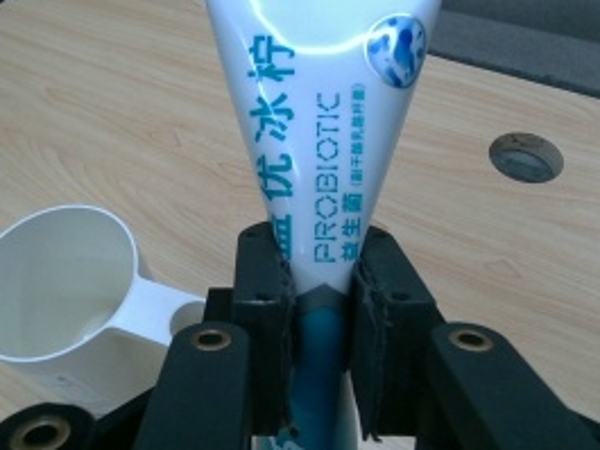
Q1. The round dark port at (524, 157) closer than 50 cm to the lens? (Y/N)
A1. Y.

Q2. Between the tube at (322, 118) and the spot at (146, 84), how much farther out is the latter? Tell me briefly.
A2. Approximately 35.0 cm.

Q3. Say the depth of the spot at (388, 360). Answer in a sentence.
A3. I'd estimate 7.7 cm.

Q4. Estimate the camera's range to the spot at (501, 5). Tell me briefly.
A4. Looks like 153.9 cm.

